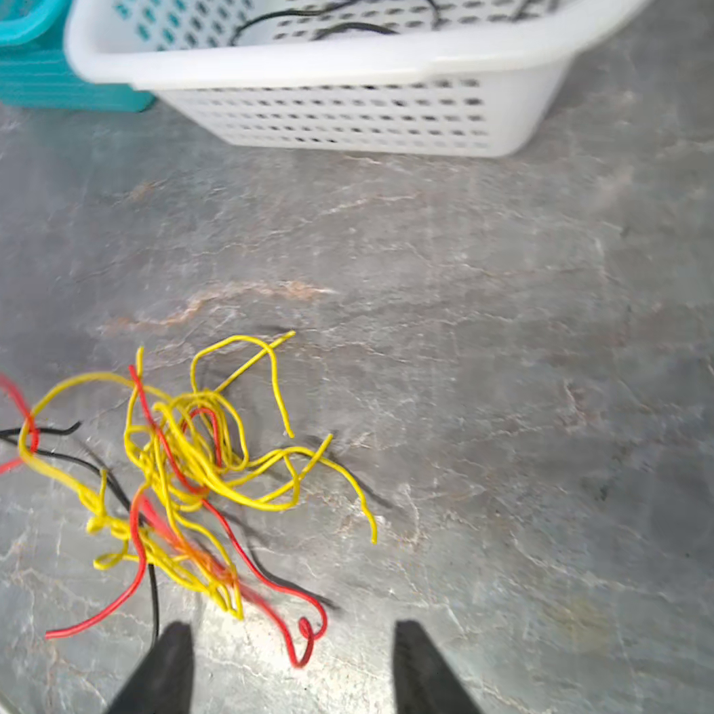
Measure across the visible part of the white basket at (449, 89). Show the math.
True size ≈ 22.1 cm
Opposite edges: (79, 75), (563, 75)
Size in the image = 563 - 79 = 484 px
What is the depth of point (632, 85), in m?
0.225
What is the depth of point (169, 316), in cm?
31.2
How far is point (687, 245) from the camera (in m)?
0.202
